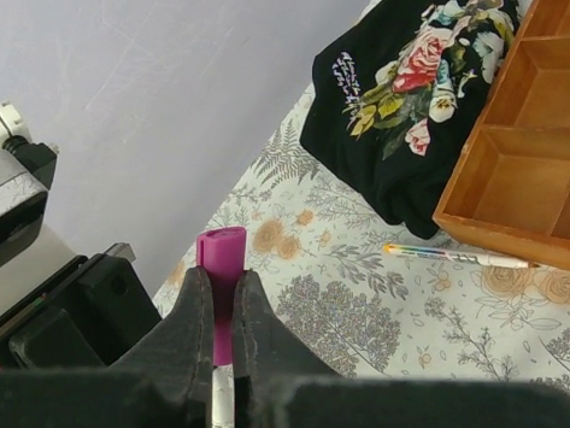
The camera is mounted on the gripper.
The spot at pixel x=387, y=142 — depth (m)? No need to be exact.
The camera is 0.51 meters from the spot at pixel x=387, y=142.
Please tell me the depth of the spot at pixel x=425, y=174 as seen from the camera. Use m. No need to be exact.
Roughly 0.46 meters.
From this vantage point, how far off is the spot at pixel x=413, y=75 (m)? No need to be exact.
0.53 meters.
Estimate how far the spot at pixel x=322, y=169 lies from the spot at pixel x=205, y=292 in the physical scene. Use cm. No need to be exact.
Just about 51 centimeters.
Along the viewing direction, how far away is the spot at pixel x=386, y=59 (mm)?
Depth: 591 millimeters.
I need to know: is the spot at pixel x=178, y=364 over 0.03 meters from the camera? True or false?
True
